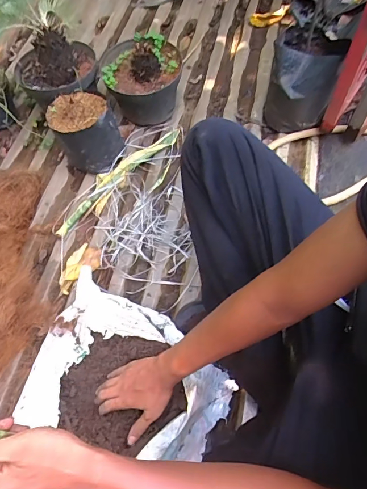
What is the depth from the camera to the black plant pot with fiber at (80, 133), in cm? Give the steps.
Opposite edges: (65, 94), (107, 171)
True span parallel to the image plane ≈ 22.9 cm
Span in the image = sqrt((107 - 65)^2 + (171 - 94)^2) = 88 px
Focal length ≈ 370 px
Depth = focal length * true span / span in the image = 370 * 22.9 / 88 = 96.3 cm
